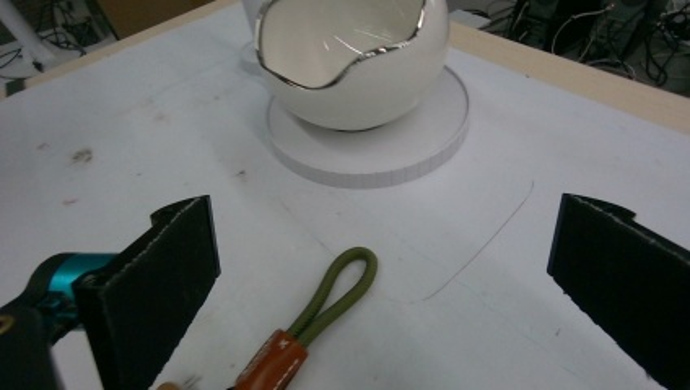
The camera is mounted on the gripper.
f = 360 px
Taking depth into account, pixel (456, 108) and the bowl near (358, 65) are 11.1 centimetres apart.
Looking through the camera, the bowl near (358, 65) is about 19.6 centimetres away.
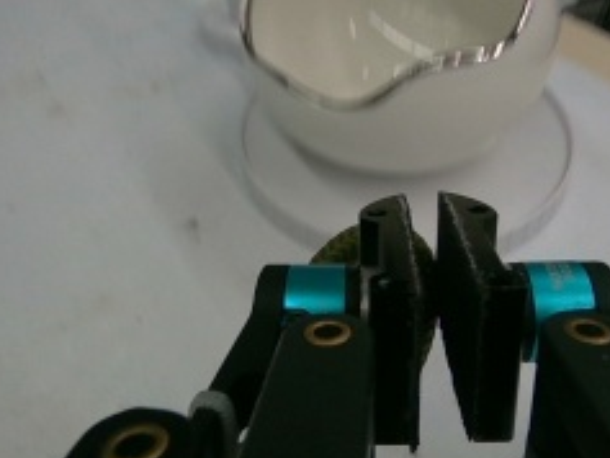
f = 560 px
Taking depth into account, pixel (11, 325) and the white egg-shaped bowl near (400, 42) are 21.0 centimetres apart.
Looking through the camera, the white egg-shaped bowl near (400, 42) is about 26.9 centimetres away.
